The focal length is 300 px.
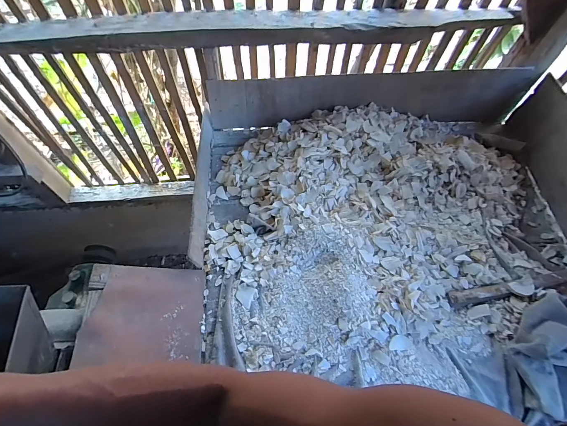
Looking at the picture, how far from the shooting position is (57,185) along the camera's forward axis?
1.085 m

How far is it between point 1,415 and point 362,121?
82.0 centimetres

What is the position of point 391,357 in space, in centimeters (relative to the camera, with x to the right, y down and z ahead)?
(19.6, 26.5, 54.5)

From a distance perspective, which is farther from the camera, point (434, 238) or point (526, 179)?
point (526, 179)

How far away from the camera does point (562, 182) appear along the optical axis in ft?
2.319

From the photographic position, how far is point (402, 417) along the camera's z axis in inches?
8.13

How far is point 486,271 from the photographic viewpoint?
0.635 meters

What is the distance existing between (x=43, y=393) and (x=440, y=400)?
1.134 feet

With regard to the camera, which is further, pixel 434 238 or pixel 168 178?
pixel 168 178

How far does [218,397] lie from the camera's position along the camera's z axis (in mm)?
303

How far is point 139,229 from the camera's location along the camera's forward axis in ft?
4.363

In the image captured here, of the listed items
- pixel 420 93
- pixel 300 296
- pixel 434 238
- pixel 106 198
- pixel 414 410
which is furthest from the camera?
pixel 106 198

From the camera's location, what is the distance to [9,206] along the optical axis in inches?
44.47

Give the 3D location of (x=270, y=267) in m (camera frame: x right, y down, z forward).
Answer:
(-0.030, 0.120, 0.642)

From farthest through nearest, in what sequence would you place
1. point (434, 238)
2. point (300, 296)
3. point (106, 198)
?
point (106, 198)
point (434, 238)
point (300, 296)

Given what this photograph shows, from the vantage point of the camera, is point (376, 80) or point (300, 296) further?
point (376, 80)

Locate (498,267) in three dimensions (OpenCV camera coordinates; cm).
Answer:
(45.1, 11.6, 64.8)

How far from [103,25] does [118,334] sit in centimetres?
68.7

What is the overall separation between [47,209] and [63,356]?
92.5 cm

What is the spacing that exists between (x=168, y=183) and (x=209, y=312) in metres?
0.791

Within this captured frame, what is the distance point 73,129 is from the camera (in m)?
0.984

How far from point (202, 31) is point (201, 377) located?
0.715 metres

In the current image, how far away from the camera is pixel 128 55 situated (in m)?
0.802
